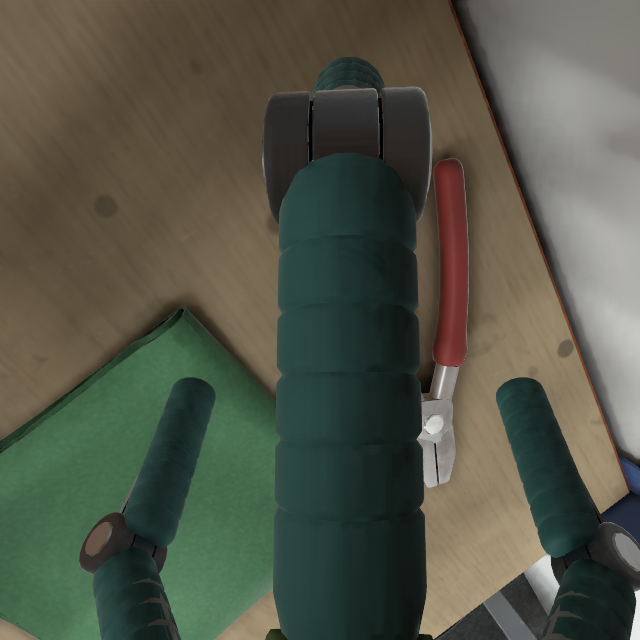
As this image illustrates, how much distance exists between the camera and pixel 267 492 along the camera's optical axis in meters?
0.25

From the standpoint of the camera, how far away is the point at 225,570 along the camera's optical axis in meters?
0.26

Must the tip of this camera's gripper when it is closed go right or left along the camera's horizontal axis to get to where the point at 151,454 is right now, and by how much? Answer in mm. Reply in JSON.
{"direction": "left", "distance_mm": 54}

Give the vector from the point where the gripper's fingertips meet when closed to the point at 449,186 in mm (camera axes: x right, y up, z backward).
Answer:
(50, 60, -89)

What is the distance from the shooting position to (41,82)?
0.18m

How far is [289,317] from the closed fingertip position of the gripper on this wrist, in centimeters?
9.0

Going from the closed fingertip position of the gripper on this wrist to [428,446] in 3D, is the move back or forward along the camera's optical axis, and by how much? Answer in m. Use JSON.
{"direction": "forward", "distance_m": 0.130}

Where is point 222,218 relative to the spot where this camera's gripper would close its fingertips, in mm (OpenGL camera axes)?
(-51, 43, -77)

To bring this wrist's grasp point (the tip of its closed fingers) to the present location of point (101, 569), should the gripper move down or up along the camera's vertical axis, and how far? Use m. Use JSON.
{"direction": "down", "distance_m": 0.057}

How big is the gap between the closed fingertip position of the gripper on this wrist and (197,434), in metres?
0.06

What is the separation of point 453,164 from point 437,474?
0.541 feet

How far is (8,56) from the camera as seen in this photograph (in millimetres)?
173

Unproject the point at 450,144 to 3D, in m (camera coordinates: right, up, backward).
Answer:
(0.062, 0.083, -0.229)

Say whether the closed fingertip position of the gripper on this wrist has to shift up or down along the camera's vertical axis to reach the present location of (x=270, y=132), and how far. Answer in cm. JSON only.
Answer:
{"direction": "up", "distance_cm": 1.7}

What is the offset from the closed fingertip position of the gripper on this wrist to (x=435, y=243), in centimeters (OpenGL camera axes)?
(4.9, 3.8, -11.0)

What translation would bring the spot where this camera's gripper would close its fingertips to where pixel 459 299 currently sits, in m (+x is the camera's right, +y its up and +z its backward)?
(0.060, 0.009, -0.107)

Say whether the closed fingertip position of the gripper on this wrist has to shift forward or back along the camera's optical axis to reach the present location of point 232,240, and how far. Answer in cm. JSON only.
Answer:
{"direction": "forward", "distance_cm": 8.1}

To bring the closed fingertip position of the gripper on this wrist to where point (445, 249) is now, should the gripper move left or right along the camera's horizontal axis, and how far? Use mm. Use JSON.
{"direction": "right", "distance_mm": 52}
